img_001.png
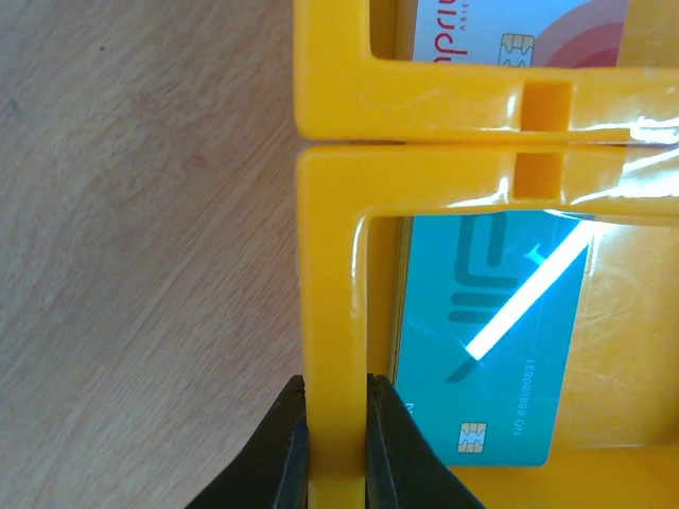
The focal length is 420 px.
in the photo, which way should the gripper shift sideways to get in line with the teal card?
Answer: Right.
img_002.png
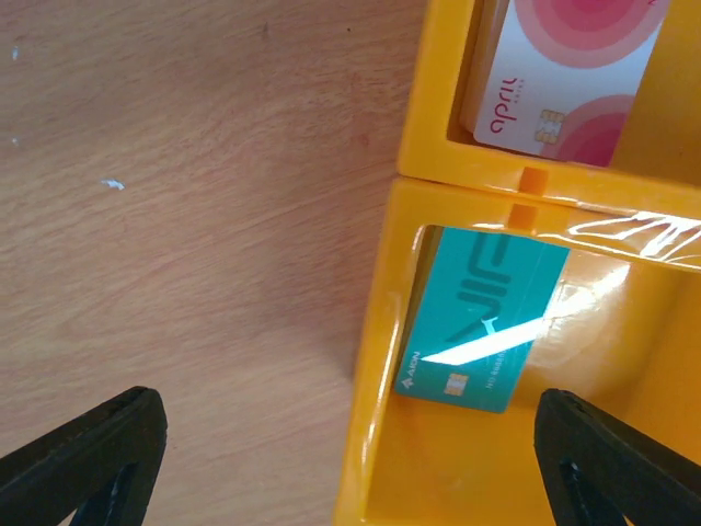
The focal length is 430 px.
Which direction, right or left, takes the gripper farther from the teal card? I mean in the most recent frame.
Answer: Left.
